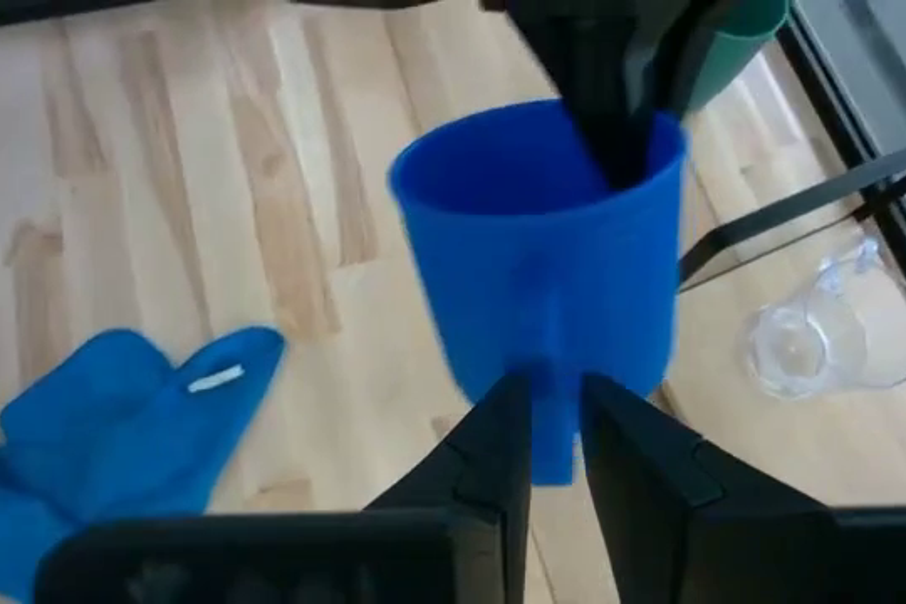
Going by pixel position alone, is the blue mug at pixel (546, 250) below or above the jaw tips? In the picture, the blue mug at pixel (546, 250) is above the jaw tips.
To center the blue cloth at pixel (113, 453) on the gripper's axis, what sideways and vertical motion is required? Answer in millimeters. Go 264 mm left and 154 mm down.
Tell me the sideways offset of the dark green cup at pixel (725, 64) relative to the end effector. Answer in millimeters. Approximately 147 mm right.
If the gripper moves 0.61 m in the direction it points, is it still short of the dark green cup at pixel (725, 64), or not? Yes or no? no
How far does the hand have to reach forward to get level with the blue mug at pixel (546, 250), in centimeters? That'd be 2.6 cm.
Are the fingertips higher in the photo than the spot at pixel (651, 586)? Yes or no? Yes.
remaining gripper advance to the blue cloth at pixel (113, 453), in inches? Approx. 7.4 in.
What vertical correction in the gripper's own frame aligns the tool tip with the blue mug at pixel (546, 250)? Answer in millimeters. Shift 22 mm up.
